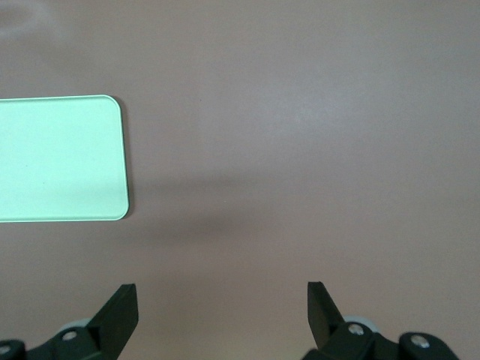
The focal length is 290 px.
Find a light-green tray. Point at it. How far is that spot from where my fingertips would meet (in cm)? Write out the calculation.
Where the fingertips would meet: at (222, 286), depth ≈ 16.4 cm
Light-green tray: at (64, 172), depth ≈ 62.6 cm
Ahead = object depth - fingertip depth = 62.6 - 16.4 = 46.2 cm
Right of the fingertips ≈ -37.6 cm
Down from the fingertips ≈ -7.8 cm
Total distance = sqrt(ahead^2 + right^2 + down^2) = sqrt(46.2^2 + (-37.6)^2 + (-7.8)^2) = 60.1 cm
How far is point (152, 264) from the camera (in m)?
0.65
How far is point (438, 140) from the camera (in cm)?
57.6
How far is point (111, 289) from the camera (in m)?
0.66
